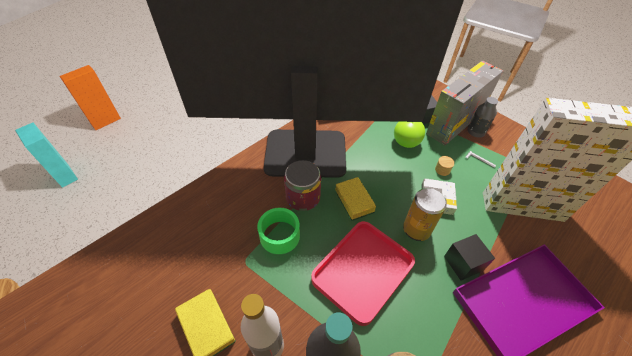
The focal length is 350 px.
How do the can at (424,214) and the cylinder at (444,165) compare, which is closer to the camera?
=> The can, it seems.
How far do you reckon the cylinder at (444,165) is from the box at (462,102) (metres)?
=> About 0.164 meters apart.
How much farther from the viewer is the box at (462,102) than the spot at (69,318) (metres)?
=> 0.191 meters behind.
